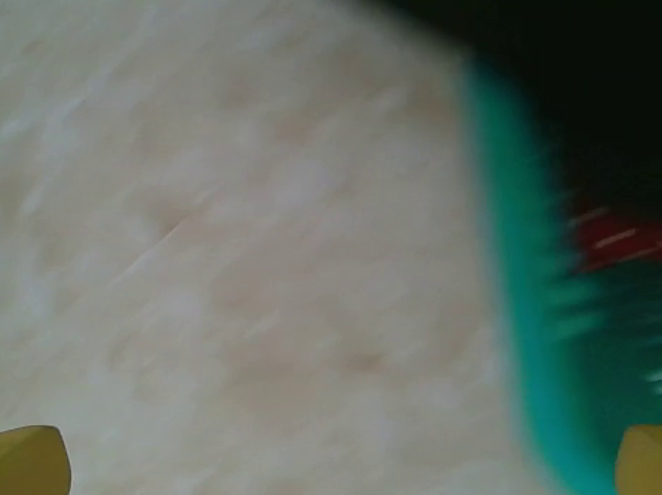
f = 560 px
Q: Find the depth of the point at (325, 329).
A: The camera is 0.282 m from the point at (325, 329).
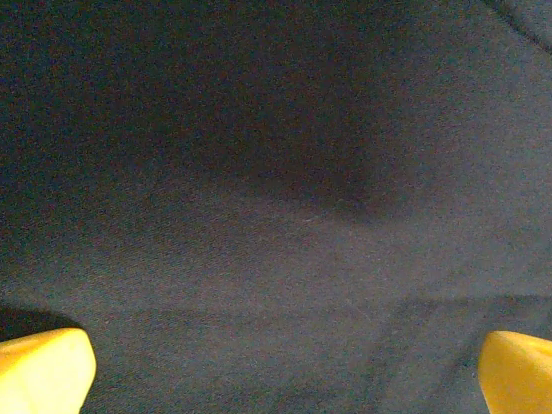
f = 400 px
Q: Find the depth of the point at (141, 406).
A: The camera is 0.107 m from the point at (141, 406).
